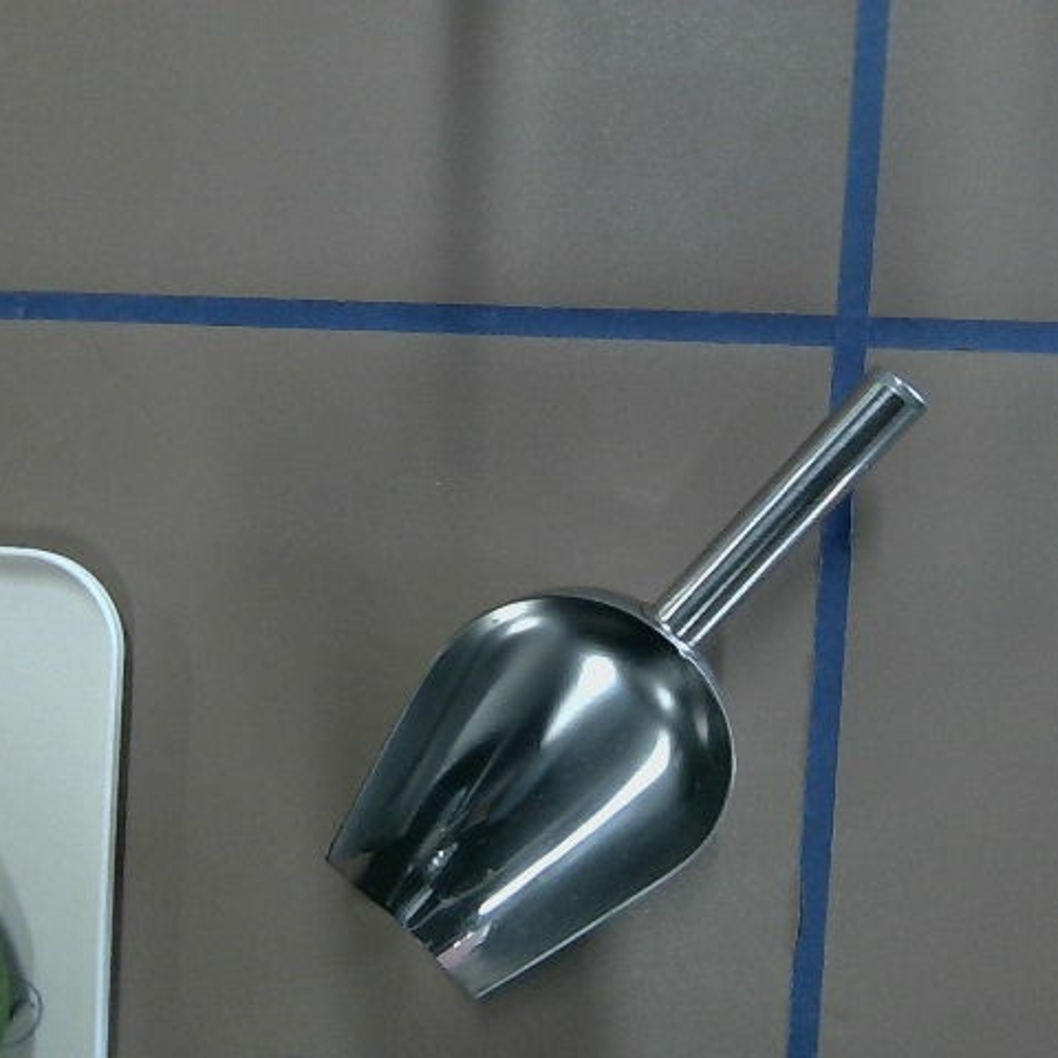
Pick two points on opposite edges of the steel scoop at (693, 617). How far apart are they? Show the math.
Real span ≈ 23.1 cm
Edge pixels: (407, 924), (909, 387)
Span in the image = √((909 - 407)² + (924 - 387)²) = 735 px
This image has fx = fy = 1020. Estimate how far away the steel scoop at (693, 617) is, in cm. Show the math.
Depth = focal length × real span / span in the image = 1020 × 23.1 / 735 = 32.1 cm
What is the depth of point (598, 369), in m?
0.34
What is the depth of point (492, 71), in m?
0.34
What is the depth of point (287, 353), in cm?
35.4
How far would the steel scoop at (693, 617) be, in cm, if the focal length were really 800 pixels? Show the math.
Depth = focal length × real span / span in the image = 800 × 23.1 / 735 = 25.1 cm
